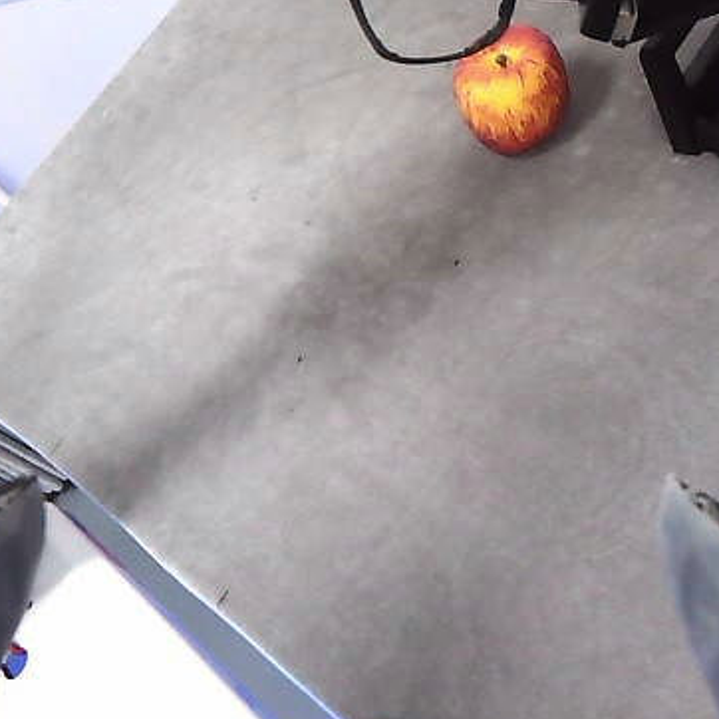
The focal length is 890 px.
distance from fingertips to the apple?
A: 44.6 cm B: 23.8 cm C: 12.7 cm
A

